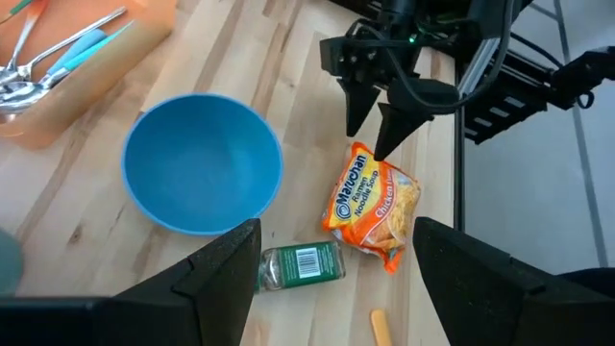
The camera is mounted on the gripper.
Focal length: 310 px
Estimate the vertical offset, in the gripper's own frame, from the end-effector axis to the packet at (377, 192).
The gripper should go 10 cm down.

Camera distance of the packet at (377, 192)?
I'd estimate 39 cm.

